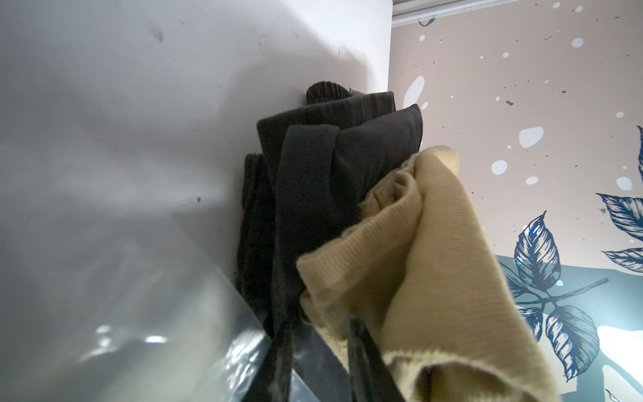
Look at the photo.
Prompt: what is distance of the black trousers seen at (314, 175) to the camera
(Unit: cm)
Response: 8.1

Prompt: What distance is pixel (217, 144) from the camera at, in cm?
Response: 9.6

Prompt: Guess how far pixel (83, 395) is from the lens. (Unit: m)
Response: 0.064

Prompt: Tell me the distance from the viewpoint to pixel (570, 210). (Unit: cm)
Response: 37.8

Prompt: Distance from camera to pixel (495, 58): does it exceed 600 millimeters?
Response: No

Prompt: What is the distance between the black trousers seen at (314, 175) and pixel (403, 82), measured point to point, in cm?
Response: 46.2

